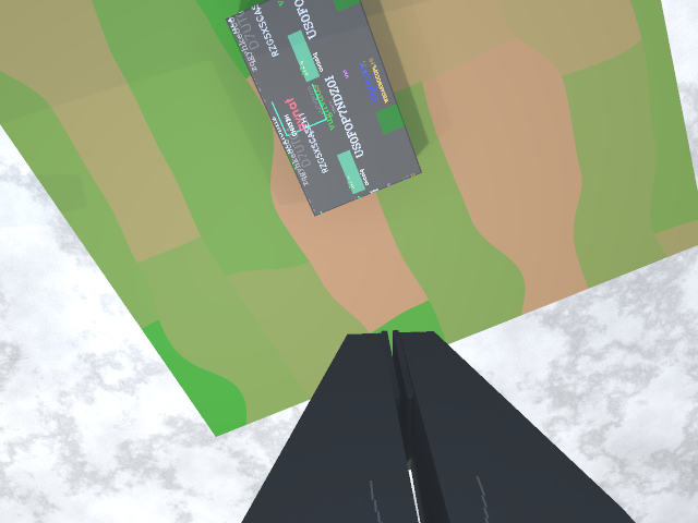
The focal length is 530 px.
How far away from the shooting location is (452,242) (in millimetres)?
343

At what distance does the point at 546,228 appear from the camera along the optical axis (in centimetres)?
34.2

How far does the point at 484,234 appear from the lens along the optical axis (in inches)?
13.45

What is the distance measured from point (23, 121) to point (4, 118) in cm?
1.0

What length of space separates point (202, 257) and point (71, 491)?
230 mm

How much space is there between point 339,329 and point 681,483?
1.038 ft

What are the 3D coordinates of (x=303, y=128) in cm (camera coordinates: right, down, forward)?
(-2.4, -7.1, 27.8)

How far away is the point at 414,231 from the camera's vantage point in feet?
1.11

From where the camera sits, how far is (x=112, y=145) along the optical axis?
31.2cm

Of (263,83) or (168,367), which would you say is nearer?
(263,83)

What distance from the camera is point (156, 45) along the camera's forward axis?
0.958 feet

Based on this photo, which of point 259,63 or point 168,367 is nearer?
point 259,63

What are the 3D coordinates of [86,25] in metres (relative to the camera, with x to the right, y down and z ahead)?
(-0.143, -0.129, 0.287)

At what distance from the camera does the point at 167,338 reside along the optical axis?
36.1cm

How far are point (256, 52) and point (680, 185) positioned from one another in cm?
27.2

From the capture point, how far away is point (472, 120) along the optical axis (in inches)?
12.36

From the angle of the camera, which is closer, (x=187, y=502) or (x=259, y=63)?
(x=259, y=63)
